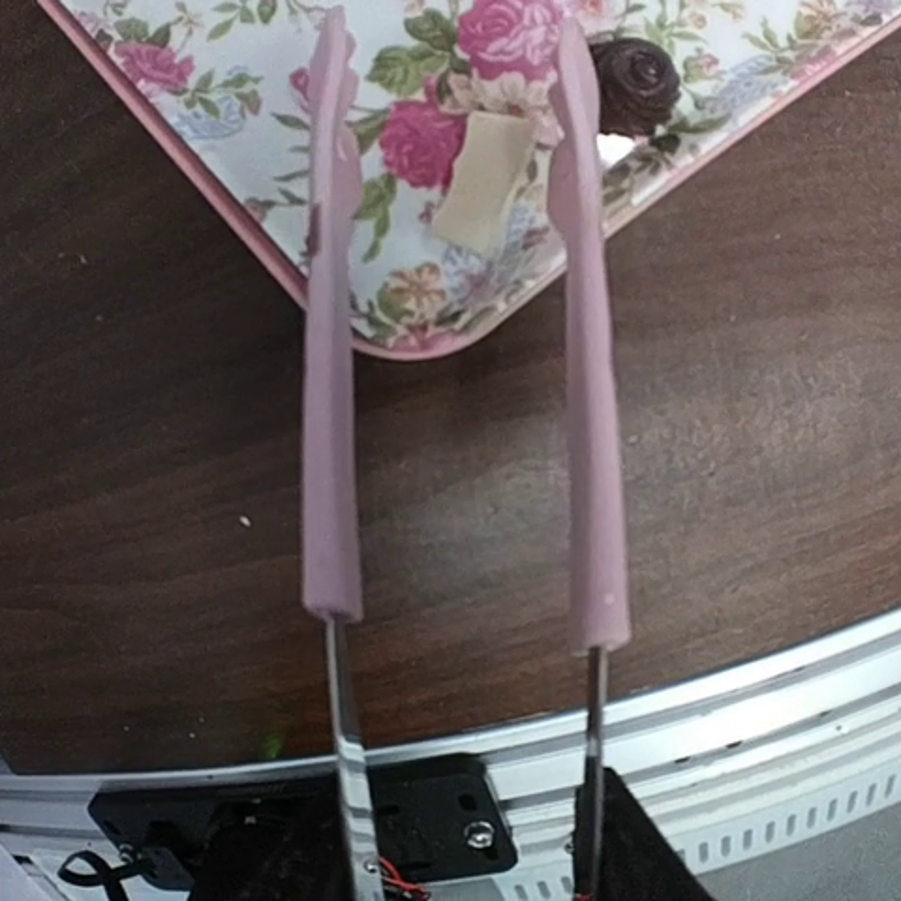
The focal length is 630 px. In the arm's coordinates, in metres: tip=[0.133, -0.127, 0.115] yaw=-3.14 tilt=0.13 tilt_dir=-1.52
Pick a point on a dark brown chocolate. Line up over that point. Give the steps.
Dark brown chocolate: at (631, 79)
Where the gripper would land: (477, 538)
Offset right in the picture: about 0.037 m
Offset up in the picture: about 0.133 m
Picture right, in the arm's axes = (cos(yaw), sin(yaw)) = (cos(-3.14), sin(-3.14)) = (-1.000, -0.002)
Picture up, in the arm's axes = (-sin(yaw), cos(yaw)) = (0.002, -1.000)
Move = offset right * picture right + offset up * picture up = 0.037 * (-1.000, -0.002) + 0.133 * (0.002, -1.000) = (-0.037, -0.133) m
Target = tip + move = (0.133, -0.127) + (-0.037, -0.133) = (0.096, -0.260) m
Length of the move = sqrt((-0.037)^2 + (-0.133)^2) = 0.138 m
Lined up to begin with (within 0.02 m)? 0.138 >= 0.02, so no
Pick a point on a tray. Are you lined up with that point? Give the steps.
Tray: at (415, 310)
Where the gripper would land: (477, 538)
Offset right in the picture: about -0.018 m
Offset up in the picture: about 0.071 m
Picture right, in the arm's axes = (cos(yaw), sin(yaw)) = (cos(-3.14), sin(-3.14)) = (-1.000, -0.002)
Picture up, in the arm's axes = (-sin(yaw), cos(yaw)) = (0.002, -1.000)
Move = offset right * picture right + offset up * picture up = -0.018 * (-1.000, -0.002) + 0.071 * (0.002, -1.000) = (0.018, -0.071) m
Target = tip + move = (0.133, -0.127) + (0.018, -0.071) = (0.151, -0.198) m
Length of the move = sqrt(0.018^2 + (-0.071)^2) = 0.073 m
Lined up (within 0.02 m)? 0.073 >= 0.02, so no
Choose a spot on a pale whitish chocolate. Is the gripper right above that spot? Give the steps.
Pale whitish chocolate: at (481, 179)
Where the gripper would land: (477, 538)
Offset right in the picture: about 0.000 m
Offset up in the picture: about 0.104 m
Picture right, in the arm's axes = (cos(yaw), sin(yaw)) = (cos(-3.14), sin(-3.14)) = (-1.000, -0.002)
Picture up, in the arm's axes = (-sin(yaw), cos(yaw)) = (0.002, -1.000)
Move = offset right * picture right + offset up * picture up = 0.000 * (-1.000, -0.002) + 0.104 * (0.002, -1.000) = (0.000, -0.104) m
Target = tip + move = (0.133, -0.127) + (0.000, -0.104) = (0.133, -0.231) m
Length of the move = sqrt(0.000^2 + (-0.104)^2) = 0.104 m
Lined up (within 0.02 m)? 0.104 >= 0.02, so no
